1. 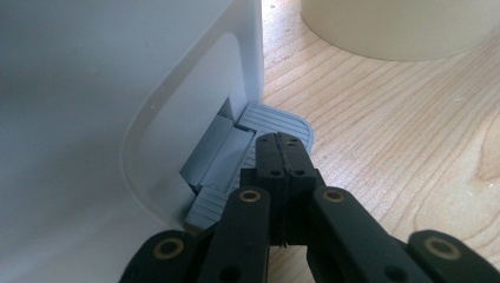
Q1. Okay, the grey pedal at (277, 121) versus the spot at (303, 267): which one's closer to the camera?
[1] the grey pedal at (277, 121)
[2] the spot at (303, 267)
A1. [2]

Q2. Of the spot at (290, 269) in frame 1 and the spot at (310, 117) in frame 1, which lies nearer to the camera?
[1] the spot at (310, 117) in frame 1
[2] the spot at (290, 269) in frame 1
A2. [2]

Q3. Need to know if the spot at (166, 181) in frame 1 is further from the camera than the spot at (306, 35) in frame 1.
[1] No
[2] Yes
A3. [1]

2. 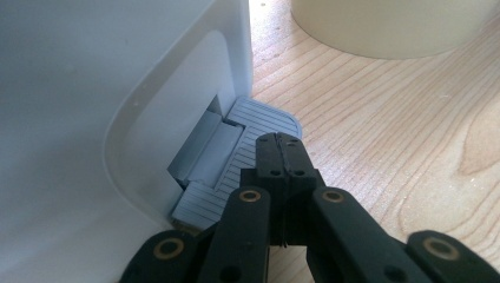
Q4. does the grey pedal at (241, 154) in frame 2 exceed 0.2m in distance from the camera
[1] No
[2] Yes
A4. [1]

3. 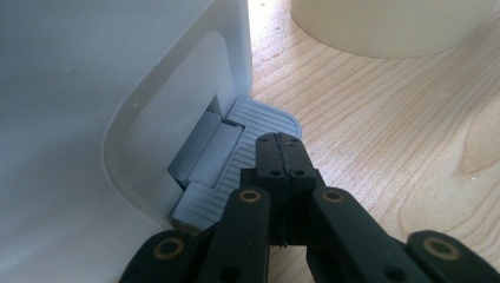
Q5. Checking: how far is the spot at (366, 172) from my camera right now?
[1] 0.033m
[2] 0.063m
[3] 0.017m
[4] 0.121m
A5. [4]

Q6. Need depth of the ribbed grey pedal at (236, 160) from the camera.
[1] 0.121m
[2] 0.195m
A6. [1]

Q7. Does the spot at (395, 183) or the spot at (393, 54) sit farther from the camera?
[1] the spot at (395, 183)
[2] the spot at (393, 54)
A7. [2]

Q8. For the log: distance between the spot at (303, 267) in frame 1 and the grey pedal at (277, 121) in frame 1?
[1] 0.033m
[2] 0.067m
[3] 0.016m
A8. [2]

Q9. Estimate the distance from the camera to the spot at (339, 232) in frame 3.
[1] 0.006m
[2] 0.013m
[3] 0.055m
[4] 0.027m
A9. [3]

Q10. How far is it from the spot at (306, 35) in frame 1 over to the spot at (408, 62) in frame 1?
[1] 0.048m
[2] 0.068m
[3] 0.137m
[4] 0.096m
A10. [2]

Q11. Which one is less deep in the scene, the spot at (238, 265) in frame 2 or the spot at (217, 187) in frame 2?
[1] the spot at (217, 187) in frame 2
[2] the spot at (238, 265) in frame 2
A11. [2]

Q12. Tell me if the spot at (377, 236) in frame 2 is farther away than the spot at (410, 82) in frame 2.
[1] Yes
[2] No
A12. [2]

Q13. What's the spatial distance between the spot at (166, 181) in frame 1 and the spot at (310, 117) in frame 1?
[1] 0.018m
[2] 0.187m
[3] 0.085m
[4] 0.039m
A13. [3]

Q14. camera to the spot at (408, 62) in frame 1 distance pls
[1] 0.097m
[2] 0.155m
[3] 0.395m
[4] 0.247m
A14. [2]

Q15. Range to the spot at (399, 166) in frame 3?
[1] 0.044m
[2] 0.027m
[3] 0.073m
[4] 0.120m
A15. [4]

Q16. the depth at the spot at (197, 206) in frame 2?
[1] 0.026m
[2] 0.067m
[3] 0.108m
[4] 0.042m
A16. [3]

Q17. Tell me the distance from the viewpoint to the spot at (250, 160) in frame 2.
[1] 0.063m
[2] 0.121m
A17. [2]

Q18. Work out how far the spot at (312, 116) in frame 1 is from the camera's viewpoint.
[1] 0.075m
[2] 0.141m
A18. [2]

